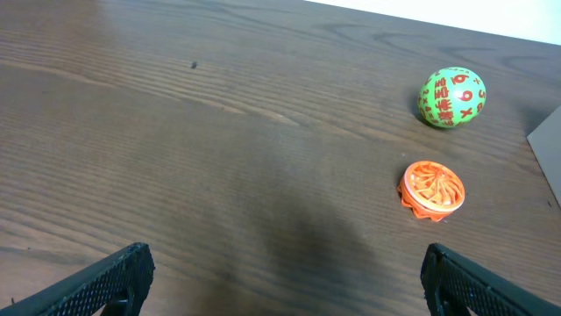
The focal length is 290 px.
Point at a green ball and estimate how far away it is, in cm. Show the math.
Position in the image: (452, 95)
Endpoints: (438, 71), (464, 123)
Apparent size = √((464 - 438)² + (123 - 71)²) = 58 px
Real size ≈ 6.2 cm
Distance = focal length × real size / apparent size = 290 × 6.2 / 58 = 31.0 cm
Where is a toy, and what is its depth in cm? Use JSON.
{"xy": [431, 189], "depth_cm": 24.2}
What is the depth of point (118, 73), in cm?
34.9
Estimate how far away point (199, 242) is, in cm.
22.1
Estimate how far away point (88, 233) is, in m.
0.218
